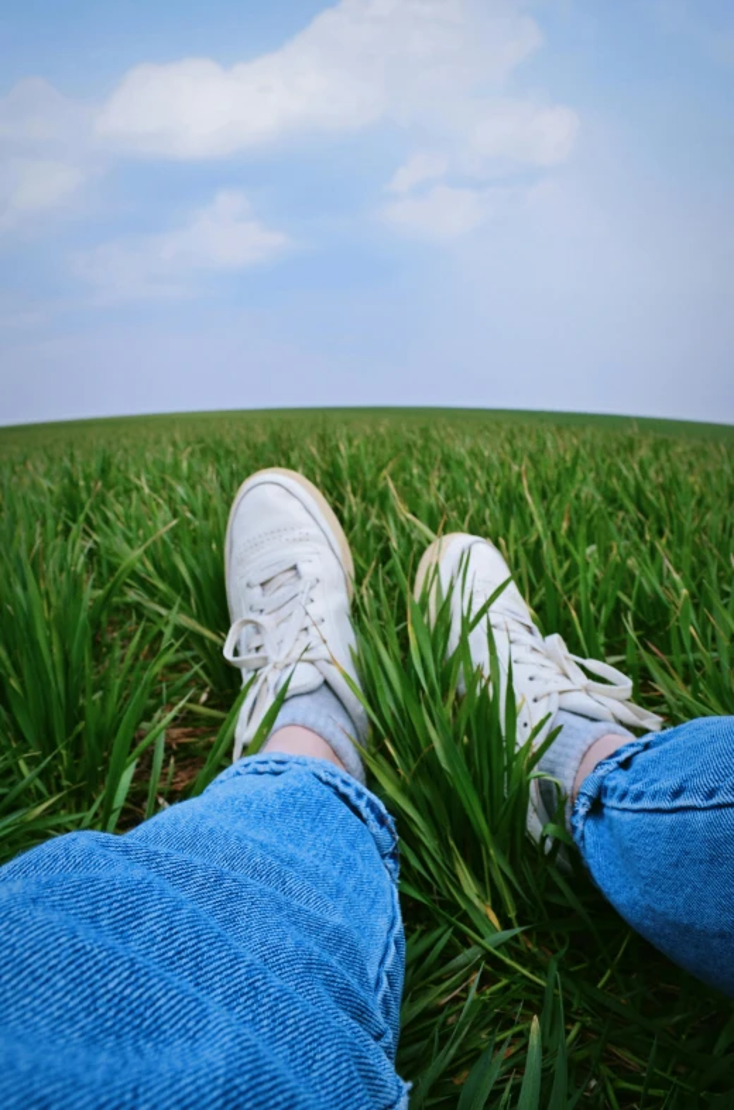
- Estimate the true distance between the white sneaker near x=522, y=651 and point x=459, y=903. In millimetres, please. Roughly is fine. Digits only.
= 214
- In this picture, how far from the camera is point x=209, y=952? In millimetres, please. Roughly is fine. Digits only.
= 292
- Tell me if the white sneaker near x=522, y=651 is nearer to the camera than 270 millimetres. (yes/no)
= no
- What's farther from the viewpoint: point x=140, y=585 or point x=459, y=903?
= point x=140, y=585
